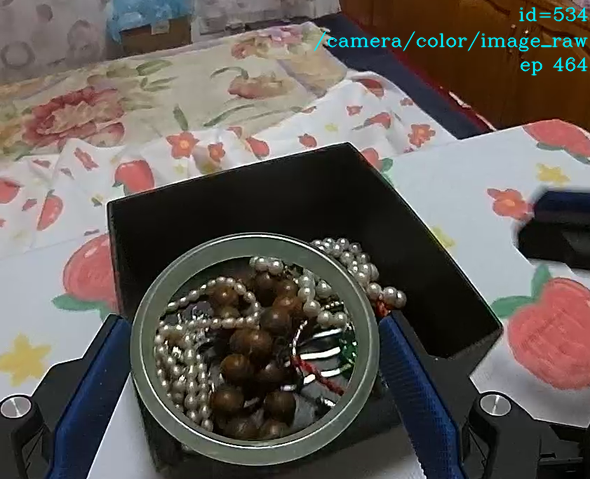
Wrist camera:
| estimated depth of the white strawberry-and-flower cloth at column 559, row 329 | 20.6 centimeters |
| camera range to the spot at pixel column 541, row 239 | 13.5 centimeters |
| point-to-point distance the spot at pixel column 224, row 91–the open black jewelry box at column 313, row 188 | 84.6 centimeters |
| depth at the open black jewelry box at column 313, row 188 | 22.6 centimeters |
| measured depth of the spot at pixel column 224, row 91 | 98.7 centimeters |
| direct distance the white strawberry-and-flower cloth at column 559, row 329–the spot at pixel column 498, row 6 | 140.2 centimeters |
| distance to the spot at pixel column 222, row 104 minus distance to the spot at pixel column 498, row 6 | -24.7 centimeters |
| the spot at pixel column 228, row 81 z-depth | 102.8 centimeters |
